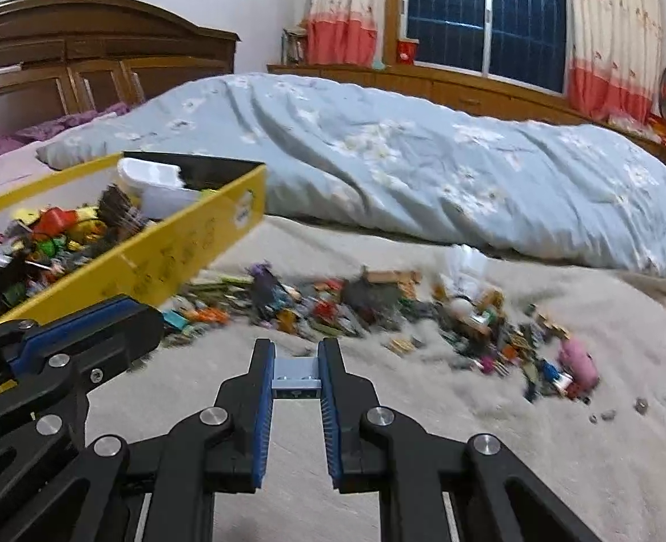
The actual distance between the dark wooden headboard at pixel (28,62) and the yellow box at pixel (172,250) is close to 1127 mm.
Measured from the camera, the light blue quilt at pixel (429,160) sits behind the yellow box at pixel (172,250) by 255 mm.
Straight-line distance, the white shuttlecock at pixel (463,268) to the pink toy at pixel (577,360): 162 mm.
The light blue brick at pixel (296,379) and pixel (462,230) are 449 mm apart.
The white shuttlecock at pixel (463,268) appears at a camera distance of 364 mm.
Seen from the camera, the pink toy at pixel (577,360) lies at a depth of 275 mm.
